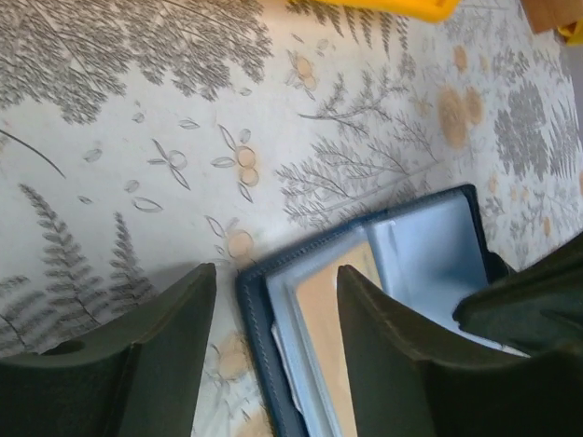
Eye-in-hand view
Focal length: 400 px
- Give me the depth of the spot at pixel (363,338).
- Approx. 10.0 cm.
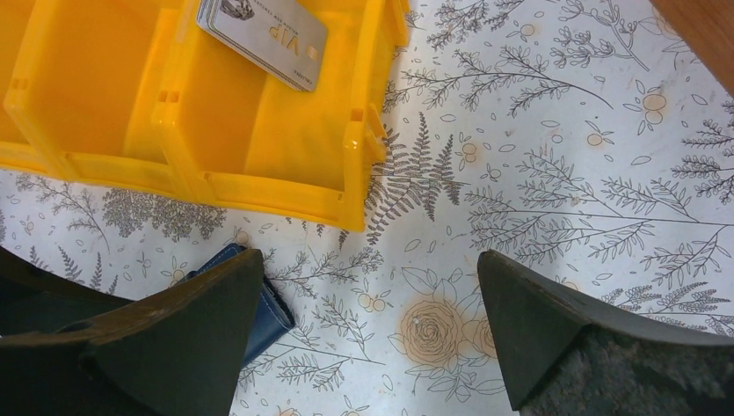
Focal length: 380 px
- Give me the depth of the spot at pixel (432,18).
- Approx. 28.1 cm.
